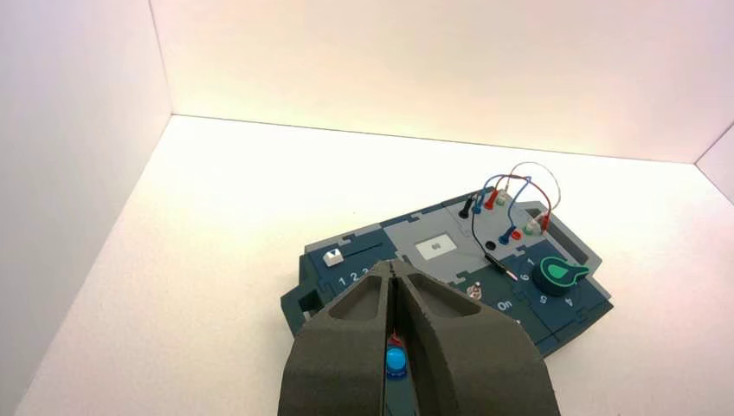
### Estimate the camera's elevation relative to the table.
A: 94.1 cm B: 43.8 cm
B

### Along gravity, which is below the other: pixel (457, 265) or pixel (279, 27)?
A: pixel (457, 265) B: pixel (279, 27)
A

